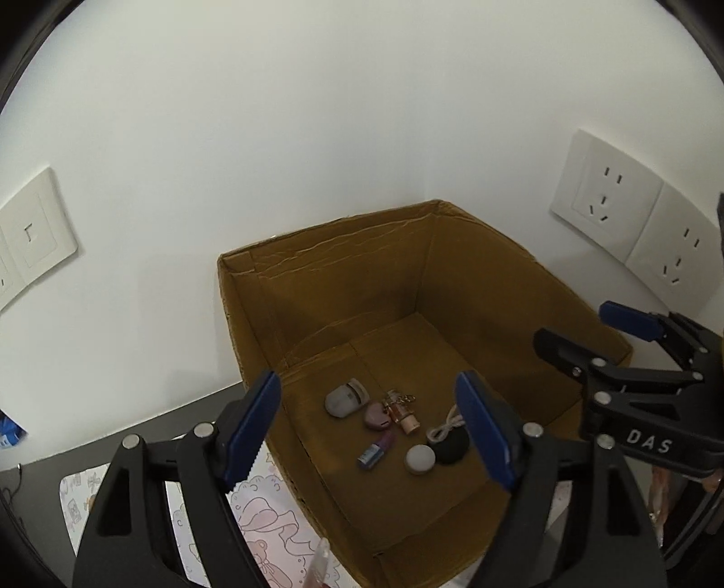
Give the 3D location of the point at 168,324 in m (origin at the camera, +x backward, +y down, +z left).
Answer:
(-0.241, 0.029, 0.216)

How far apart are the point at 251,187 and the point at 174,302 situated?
141 mm

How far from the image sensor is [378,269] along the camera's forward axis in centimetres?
34.8

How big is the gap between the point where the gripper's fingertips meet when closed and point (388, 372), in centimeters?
25.2

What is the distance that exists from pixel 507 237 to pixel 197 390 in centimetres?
44.0

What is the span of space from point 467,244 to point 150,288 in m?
0.347

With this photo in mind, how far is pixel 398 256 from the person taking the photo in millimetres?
350

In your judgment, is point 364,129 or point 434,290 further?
point 434,290

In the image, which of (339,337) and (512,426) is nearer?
(512,426)

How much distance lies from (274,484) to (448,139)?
1.497ft

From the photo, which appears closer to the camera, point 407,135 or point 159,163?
point 159,163

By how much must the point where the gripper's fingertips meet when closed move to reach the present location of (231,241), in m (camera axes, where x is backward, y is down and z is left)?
(-0.103, -0.089, 0.128)

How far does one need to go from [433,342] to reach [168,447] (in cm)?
38.5

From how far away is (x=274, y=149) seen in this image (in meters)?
0.202

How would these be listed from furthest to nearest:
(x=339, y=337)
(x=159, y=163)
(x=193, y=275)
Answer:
1. (x=339, y=337)
2. (x=193, y=275)
3. (x=159, y=163)

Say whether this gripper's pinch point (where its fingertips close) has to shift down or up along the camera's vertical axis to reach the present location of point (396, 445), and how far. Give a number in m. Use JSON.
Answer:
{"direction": "down", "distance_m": 0.142}

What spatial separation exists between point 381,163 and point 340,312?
195 millimetres

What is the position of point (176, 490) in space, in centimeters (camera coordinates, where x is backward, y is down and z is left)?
(-23.1, 25.4, 25.3)

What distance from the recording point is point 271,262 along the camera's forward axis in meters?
0.258

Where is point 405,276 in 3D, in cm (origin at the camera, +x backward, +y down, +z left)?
(-38.2, -3.1, -5.2)

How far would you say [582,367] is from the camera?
0.097m

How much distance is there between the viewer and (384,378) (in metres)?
0.364

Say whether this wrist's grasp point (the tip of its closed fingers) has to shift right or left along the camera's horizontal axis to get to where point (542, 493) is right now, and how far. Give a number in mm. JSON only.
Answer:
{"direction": "right", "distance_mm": 44}

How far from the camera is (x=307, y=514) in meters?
0.097

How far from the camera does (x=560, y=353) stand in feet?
0.364

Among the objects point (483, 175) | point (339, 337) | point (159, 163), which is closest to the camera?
point (159, 163)

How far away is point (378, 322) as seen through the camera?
41.7 cm
